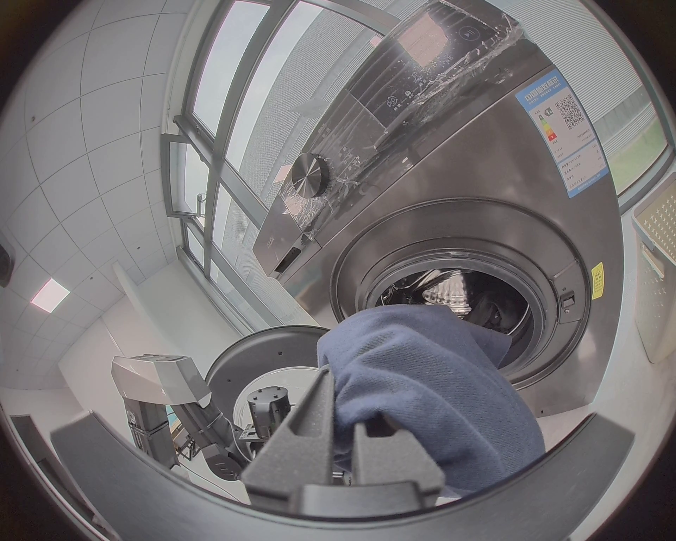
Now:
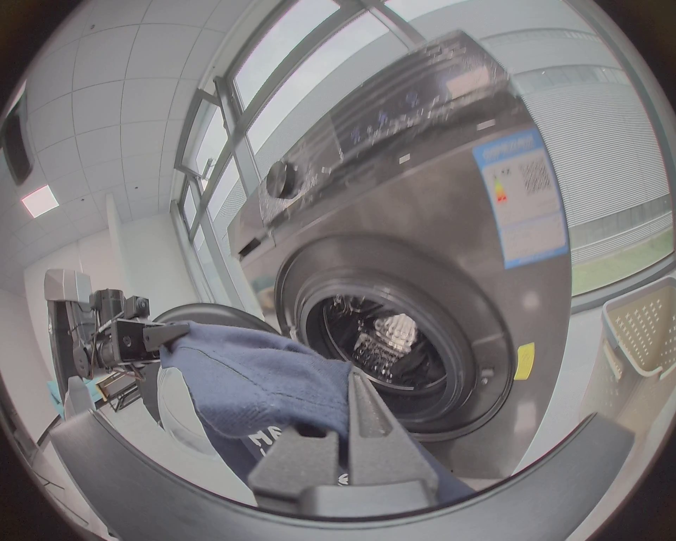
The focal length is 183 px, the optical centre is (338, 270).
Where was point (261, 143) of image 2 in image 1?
[239, 162]
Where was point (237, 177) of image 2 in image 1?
[230, 200]
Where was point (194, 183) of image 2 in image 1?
[192, 223]
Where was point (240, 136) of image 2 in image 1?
[220, 162]
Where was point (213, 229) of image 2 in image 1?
[224, 258]
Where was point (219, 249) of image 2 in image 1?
[237, 274]
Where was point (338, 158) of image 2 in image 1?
[380, 131]
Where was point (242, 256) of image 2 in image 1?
[280, 272]
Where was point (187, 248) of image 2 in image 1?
[207, 285]
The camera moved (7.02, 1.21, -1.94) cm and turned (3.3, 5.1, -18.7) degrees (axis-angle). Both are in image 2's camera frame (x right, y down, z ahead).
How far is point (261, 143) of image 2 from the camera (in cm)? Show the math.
In image 1: (239, 162)
Lens distortion: too large to triangulate
Depth ≈ 130.9 cm
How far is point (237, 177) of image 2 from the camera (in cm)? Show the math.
In image 1: (230, 200)
Lens distortion: too large to triangulate
Depth ≈ 158.9 cm
